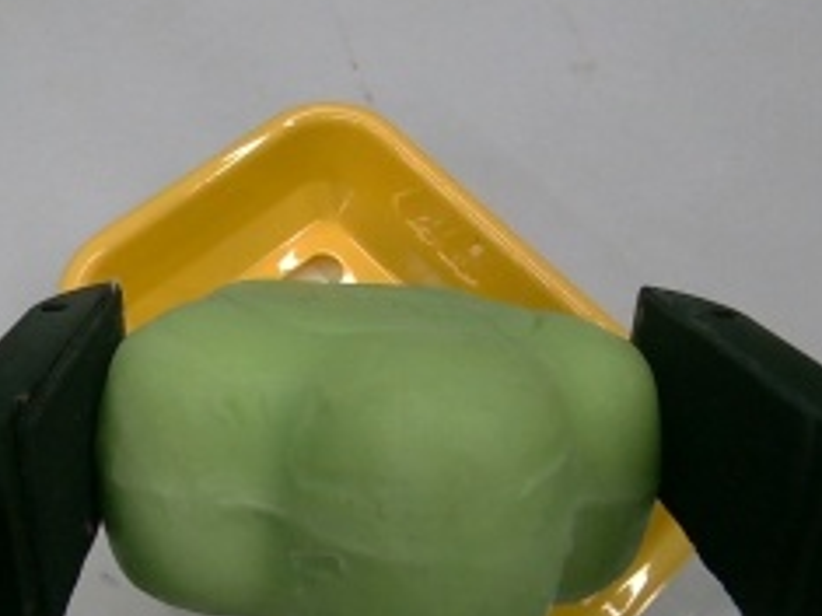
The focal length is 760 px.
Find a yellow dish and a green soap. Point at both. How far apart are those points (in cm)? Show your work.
Yellow dish: pixel (323, 204), depth ≈ 19.9 cm
Green soap: pixel (379, 442), depth ≈ 6.8 cm
Gap across the image ≈ 3.9 cm
Depth gap = 19.9 - 6.8 = 13.1 cm
Total distance = √(gap across the image² + depth gap²) = √(3.9² + 13.1²) = 13.7 cm
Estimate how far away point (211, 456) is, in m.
0.07
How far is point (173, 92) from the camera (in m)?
0.23
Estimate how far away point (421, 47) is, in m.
0.24
